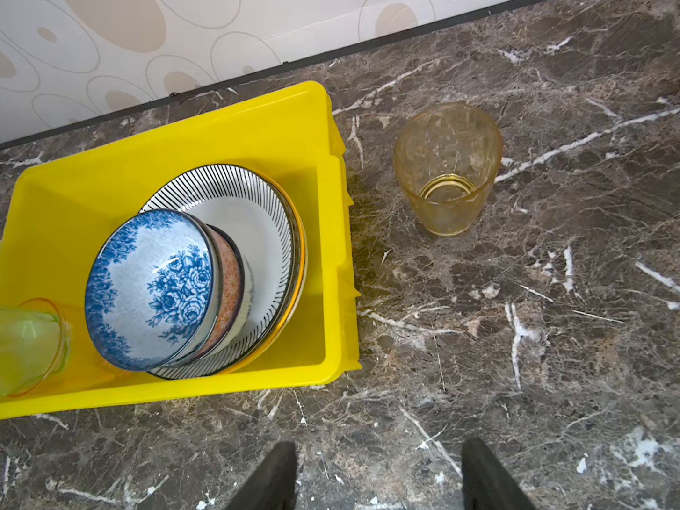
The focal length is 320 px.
Prompt: Stitching this image onto the right end of a panorama, would the blue-floral bowl at 153,285 sit nearer the stitch line than the far edge?
Response: Yes

Prompt: Someone sharing the camera's viewpoint is told to glance toward the blue-floral bowl at 153,285. With 12 o'clock straight ahead, should they glance nearer 9 o'clock or 3 o'clock?
Response: 9 o'clock

